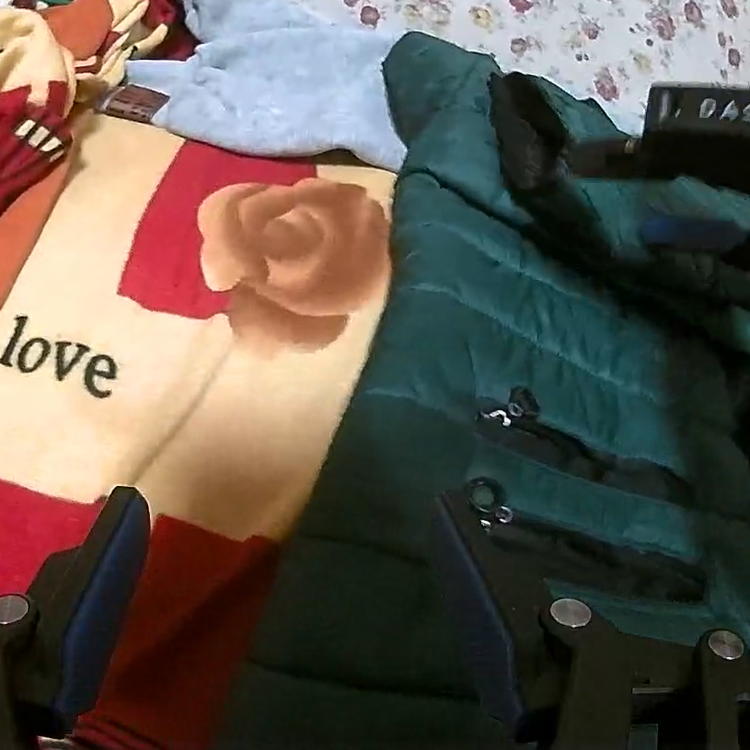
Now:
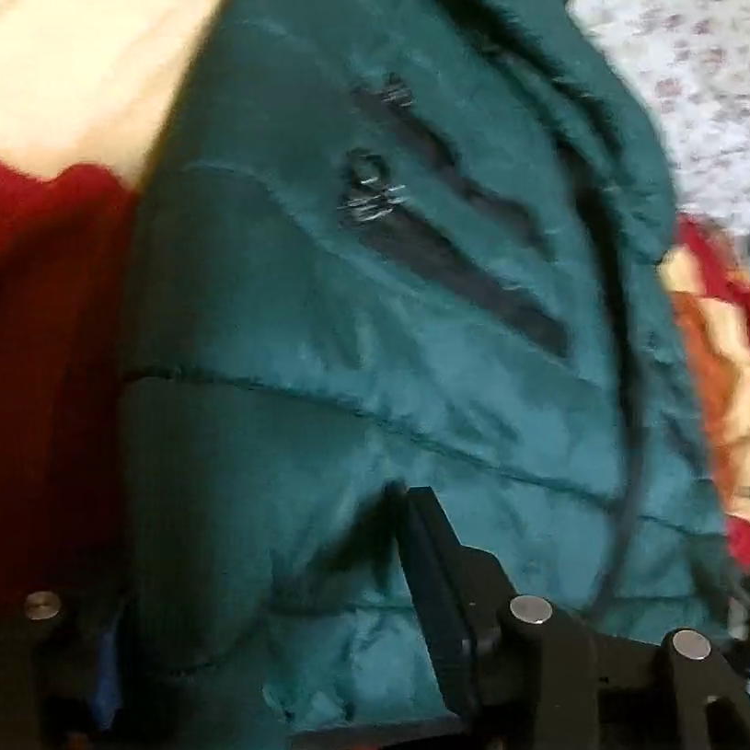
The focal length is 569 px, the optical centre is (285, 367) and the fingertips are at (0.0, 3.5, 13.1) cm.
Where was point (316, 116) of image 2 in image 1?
[436, 460]
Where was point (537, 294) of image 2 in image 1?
[673, 549]
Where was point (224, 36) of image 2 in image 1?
[356, 411]
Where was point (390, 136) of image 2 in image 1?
[514, 449]
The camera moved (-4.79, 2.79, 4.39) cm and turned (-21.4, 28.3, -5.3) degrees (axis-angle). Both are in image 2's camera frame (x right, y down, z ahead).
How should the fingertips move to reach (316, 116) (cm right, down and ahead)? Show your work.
In image 1: (436, 460)
Lens distortion: large, but it has little effect on this depth
Corrected for the turn = (436, 460) rotated by (21.4, -28.3, 5.3) degrees = (147, 241)
Disparity in x = 147 - 316 = -169 px
Pixels from centre = 147 - 285 = -138 px
Depth = (focal length × move right - pixels from centre × move ahead) / disparity = (569 × (-4.79) - (-138) × 4.39) / (-169) = (-2725.51 - (-605.82)) / (-169) = -2119.69 / (-169) = 12.5 cm
Right of the camera ≈ 0.7 cm
Down from the camera ≈ -5.9 cm
Offset = (right, down, depth) - fingertips = (0.7, -5.9, 12.5) - (0.0, 3.5, 13.1) = (0.7, -9.4, -0.6) cm
If I closed now, would that point be between the fingertips? no
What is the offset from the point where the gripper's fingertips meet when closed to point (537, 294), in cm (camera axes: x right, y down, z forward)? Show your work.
In image 1: (673, 549)
Lens distortion: too large to triangulate
Depth ≈ 18.9 cm
Right of the camera ≈ 9.1 cm
Down from the camera ≈ -2.6 cm
Offset = (right, down, depth) - fingertips = (9.1, -2.6, 18.9) - (0.0, 3.5, 13.1) = (9.1, -6.1, 5.8) cm
If I closed now, would that point be between the fingertips? no
